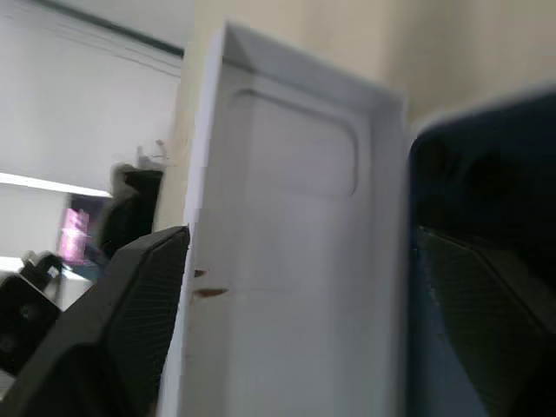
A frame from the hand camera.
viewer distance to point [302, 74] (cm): 11.7
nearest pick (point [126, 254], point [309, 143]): point [126, 254]
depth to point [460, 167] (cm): 10.3
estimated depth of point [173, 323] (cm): 8.5
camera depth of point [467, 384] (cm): 8.7
